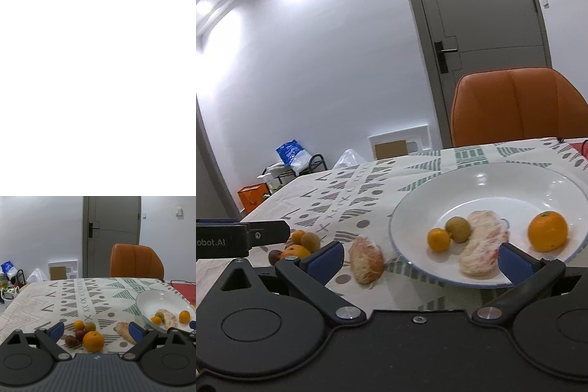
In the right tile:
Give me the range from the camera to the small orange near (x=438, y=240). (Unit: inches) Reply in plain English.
The small orange near (x=438, y=240) lies at roughly 8.9 inches from the camera.
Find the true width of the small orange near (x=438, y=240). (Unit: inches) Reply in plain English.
The small orange near (x=438, y=240) has a width of 0.9 inches.
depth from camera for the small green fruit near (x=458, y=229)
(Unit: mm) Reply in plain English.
The estimated depth of the small green fruit near (x=458, y=229) from the camera is 232 millimeters.
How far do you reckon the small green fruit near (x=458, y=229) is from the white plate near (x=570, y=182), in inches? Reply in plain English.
The real-world distance between the small green fruit near (x=458, y=229) and the white plate near (x=570, y=182) is approximately 5.4 inches.
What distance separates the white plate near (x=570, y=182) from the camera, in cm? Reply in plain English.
Along the camera's viewing axis, the white plate near (x=570, y=182) is 22.8 centimeters out.
